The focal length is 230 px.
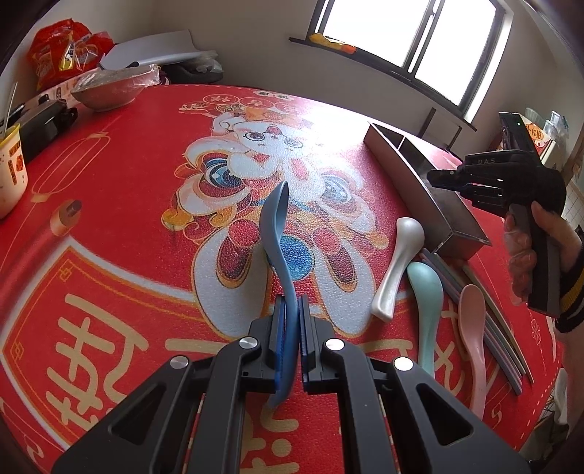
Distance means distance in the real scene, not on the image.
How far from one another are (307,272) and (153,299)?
0.339ft

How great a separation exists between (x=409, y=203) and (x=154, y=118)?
38.9 cm

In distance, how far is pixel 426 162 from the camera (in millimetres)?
313

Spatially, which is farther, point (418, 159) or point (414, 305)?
point (418, 159)

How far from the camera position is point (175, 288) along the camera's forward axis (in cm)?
12.3

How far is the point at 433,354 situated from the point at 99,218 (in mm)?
280

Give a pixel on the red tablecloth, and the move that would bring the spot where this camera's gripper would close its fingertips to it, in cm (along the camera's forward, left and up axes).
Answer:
[120,204], offset (1.9, 14.3, 6.7)

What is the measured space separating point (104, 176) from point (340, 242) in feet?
0.793

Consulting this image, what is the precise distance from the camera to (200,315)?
11.7cm

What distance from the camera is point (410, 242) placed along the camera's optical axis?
18.7cm

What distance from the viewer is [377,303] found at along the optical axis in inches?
5.32

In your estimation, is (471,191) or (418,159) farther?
(418,159)

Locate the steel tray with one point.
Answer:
(420, 175)

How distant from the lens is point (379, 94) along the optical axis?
1077 millimetres

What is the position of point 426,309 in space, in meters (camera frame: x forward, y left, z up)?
(0.142, -0.102, -0.050)

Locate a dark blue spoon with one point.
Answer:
(279,252)

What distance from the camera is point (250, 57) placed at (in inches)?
34.27

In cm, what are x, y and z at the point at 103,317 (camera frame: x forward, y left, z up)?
(9.5, 11.2, -4.5)

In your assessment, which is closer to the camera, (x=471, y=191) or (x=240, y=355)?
(x=240, y=355)

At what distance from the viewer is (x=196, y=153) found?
219mm
